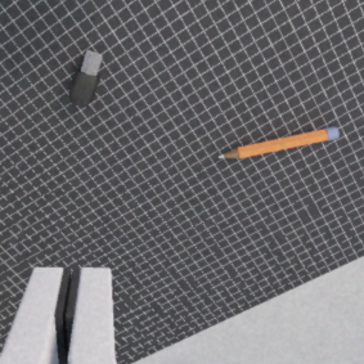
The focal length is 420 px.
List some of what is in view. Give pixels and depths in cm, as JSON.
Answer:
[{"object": "pencil", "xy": [283, 143], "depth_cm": 34.3}, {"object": "plug", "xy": [86, 80], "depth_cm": 28.7}]

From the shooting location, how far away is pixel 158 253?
1.292 ft

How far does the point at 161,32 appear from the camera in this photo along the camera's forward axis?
0.956ft

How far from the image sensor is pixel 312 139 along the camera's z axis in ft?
1.130

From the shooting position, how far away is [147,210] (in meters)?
0.368

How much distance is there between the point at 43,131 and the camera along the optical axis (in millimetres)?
316

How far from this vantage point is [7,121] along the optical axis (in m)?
0.307

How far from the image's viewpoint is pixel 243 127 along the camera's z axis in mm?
341

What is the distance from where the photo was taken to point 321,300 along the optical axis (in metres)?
1.397
